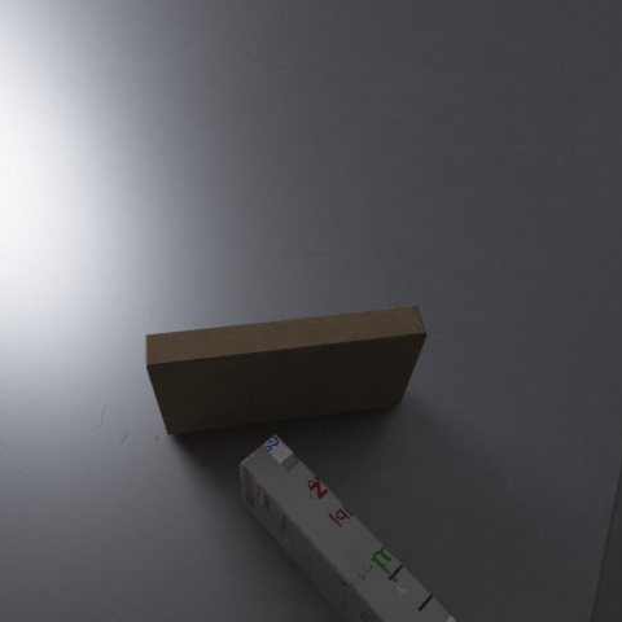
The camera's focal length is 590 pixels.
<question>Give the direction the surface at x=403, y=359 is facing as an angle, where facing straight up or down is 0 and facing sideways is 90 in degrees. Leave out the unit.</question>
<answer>90</answer>
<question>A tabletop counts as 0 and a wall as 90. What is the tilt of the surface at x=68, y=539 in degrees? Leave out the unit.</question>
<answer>0</answer>
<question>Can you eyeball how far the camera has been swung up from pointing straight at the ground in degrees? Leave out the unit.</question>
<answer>37</answer>
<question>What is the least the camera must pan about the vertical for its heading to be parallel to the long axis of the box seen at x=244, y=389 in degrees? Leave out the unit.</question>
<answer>75</answer>
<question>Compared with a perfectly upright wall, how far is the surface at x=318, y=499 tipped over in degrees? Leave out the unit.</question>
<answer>90</answer>
